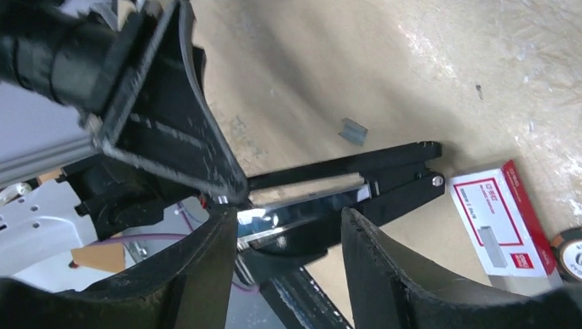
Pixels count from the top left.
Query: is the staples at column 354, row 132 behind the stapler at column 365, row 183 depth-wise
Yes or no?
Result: yes
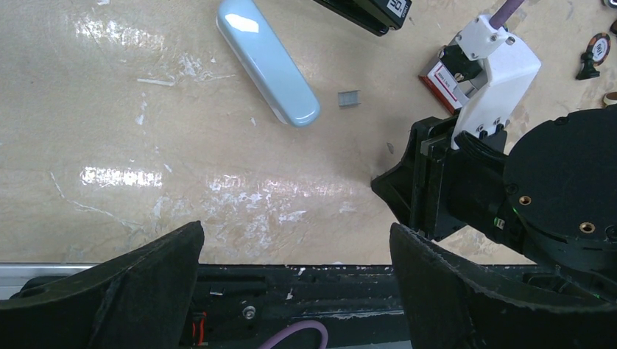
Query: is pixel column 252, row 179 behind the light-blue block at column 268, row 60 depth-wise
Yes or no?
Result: yes
